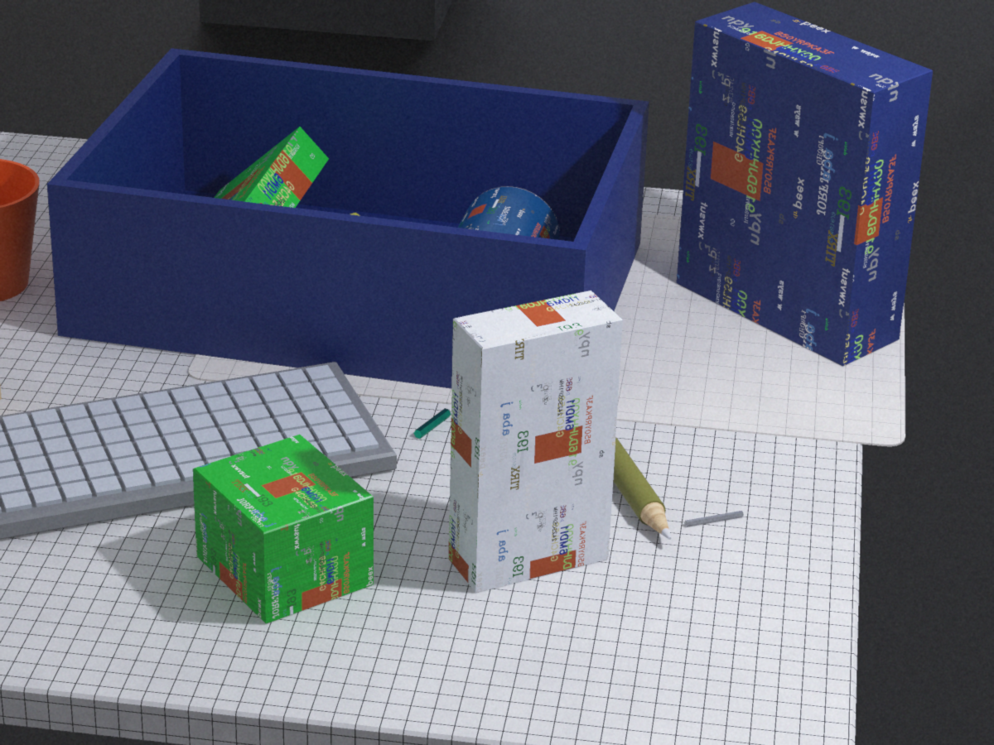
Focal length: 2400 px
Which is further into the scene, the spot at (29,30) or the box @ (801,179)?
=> For the spot at (29,30) versus the box @ (801,179), the deeper object is the spot at (29,30).
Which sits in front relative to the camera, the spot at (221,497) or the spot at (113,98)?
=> In this photo, of the spot at (221,497) and the spot at (113,98), the one closer to the camera is the spot at (221,497).
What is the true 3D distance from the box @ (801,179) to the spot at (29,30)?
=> The vector from the box @ (801,179) to the spot at (29,30) has a length of 2.84m.
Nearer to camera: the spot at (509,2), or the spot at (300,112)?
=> When the spot at (509,2) and the spot at (300,112) are compared by distance to the camera, the closer is the spot at (300,112).
